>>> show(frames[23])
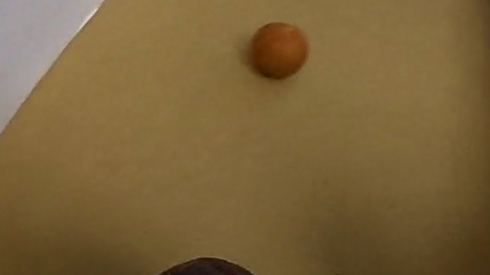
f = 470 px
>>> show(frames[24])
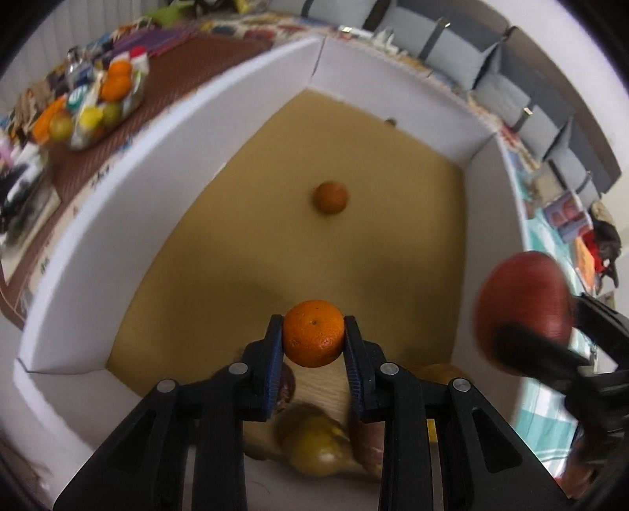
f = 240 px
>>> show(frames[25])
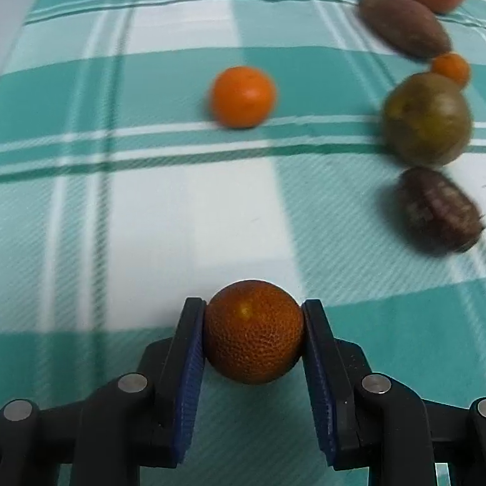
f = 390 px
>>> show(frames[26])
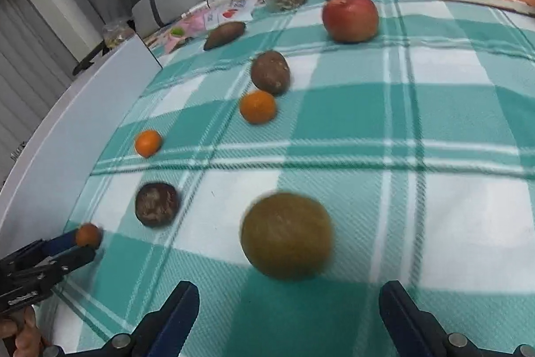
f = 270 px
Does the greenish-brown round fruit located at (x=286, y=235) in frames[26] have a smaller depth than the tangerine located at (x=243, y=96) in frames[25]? yes
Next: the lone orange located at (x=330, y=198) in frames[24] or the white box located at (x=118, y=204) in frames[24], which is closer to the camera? the white box
